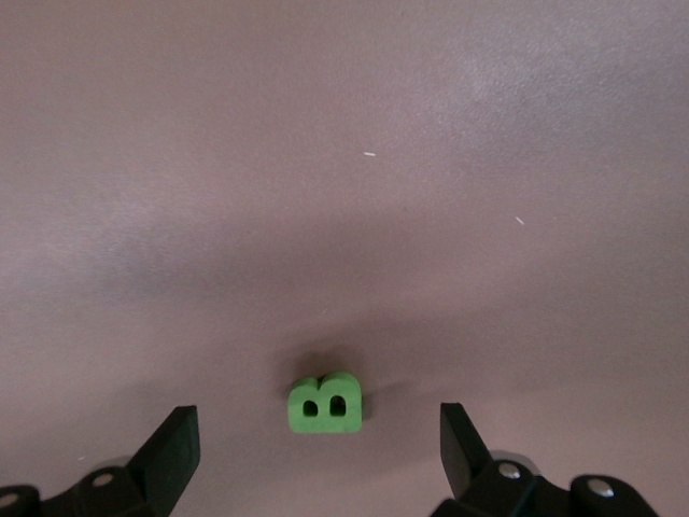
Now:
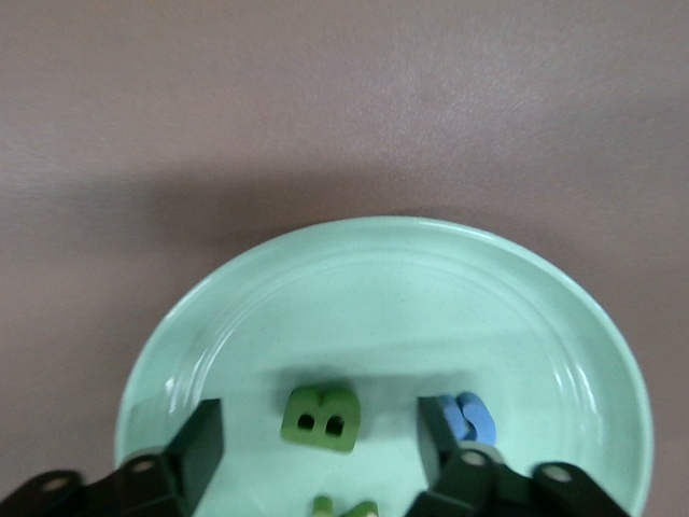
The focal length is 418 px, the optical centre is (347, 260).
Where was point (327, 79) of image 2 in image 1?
out of view
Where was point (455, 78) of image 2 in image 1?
out of view
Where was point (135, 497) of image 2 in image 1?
on the gripper
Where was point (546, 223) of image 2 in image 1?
out of view
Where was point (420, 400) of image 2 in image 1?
on the gripper
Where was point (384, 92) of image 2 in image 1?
out of view
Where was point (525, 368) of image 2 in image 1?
out of view
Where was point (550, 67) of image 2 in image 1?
out of view
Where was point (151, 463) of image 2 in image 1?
on the gripper
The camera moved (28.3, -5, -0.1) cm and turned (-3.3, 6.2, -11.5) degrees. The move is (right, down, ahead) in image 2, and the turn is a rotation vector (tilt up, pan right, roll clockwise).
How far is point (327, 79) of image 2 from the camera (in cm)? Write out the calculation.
Match in image 1: out of view, so can't triangulate
Depth ~ 14.4 cm
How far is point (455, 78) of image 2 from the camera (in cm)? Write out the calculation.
Match in image 1: out of view, so can't triangulate
Depth ~ 14.4 cm
